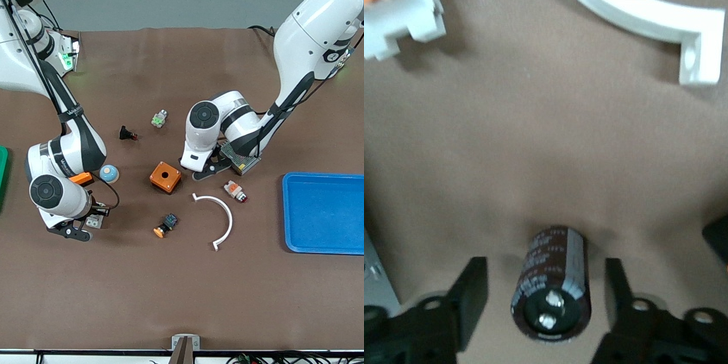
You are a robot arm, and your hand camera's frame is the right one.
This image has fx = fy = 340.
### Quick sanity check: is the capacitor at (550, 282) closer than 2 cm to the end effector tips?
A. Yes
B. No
B. No

